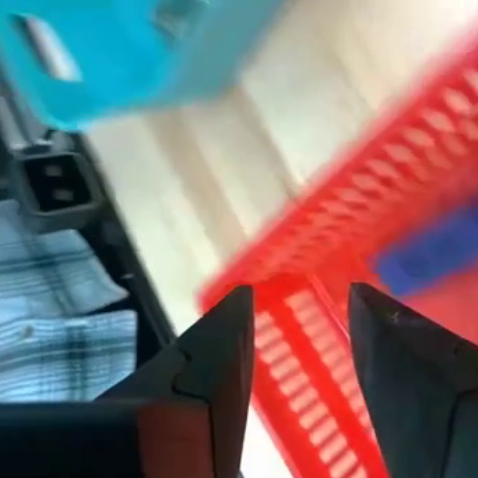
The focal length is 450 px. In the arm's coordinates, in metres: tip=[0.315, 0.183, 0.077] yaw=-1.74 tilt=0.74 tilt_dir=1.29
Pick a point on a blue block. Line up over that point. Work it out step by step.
Blue block: pixel (470, 235)
Where the gripper would land: (439, 239)
Error right in the image ≈ 0.010 m
Error up in the image ≈ 0.003 m
Image right, in the arm's axes = (cos(yaw), sin(yaw)) = (cos(-1.74), sin(-1.74)) = (-0.168, -0.986)
Image up, in the arm's axes = (-sin(yaw), cos(yaw)) = (0.986, -0.168)
Move = error right · image right + error up · image up = 0.010 · (-0.168, -0.986) + 0.003 · (0.986, -0.168) = (0.001, -0.010) m
Goal = tip + move = (0.315, 0.183) + (0.001, -0.010) = (0.316, 0.173) m
Distance to move = √(0.001² + (-0.010)²) = 0.010 m
Lined up to begin with (within 0.02 m)? 0.010 < 0.02, so yes
